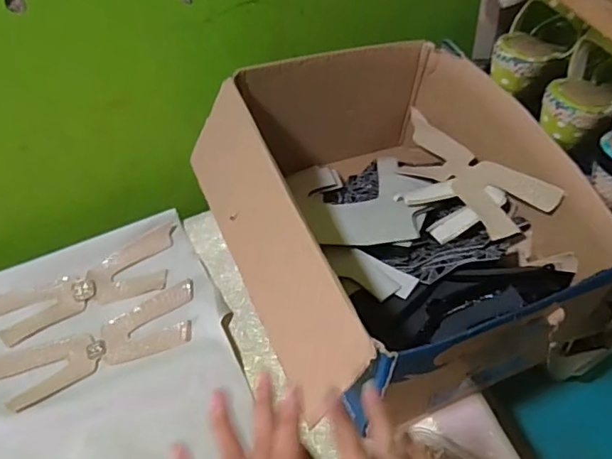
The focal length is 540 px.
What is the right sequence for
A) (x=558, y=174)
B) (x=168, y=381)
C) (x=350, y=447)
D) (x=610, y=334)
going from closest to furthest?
(x=350, y=447) → (x=558, y=174) → (x=168, y=381) → (x=610, y=334)

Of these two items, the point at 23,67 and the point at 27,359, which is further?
the point at 27,359

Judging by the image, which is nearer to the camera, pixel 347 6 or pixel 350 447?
pixel 350 447

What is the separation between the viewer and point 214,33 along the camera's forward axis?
0.59 m

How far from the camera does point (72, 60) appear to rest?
557mm

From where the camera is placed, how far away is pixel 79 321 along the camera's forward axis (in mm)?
637

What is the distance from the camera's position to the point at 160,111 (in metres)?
0.65

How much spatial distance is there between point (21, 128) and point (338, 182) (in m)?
0.36

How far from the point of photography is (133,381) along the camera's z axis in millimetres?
589

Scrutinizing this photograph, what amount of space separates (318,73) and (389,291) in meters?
0.26

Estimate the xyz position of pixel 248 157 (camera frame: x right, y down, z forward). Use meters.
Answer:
(-0.056, -0.070, 0.527)

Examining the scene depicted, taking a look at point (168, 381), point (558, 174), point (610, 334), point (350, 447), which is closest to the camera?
point (350, 447)

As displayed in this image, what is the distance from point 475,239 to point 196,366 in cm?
33.1

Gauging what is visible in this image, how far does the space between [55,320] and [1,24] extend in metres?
0.32

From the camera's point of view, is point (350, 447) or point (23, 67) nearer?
point (350, 447)

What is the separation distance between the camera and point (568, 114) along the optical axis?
50.1 centimetres

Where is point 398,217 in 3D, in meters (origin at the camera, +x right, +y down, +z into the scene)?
(0.105, -0.014, 0.604)

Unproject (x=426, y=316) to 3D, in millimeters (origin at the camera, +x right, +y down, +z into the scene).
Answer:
(122, 87, 533)

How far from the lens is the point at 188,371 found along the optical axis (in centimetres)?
58.4

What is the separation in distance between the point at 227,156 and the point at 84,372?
0.29 metres

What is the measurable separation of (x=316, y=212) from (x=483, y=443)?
0.29 metres

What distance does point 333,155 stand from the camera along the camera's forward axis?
716mm

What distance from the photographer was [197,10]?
56.9 centimetres
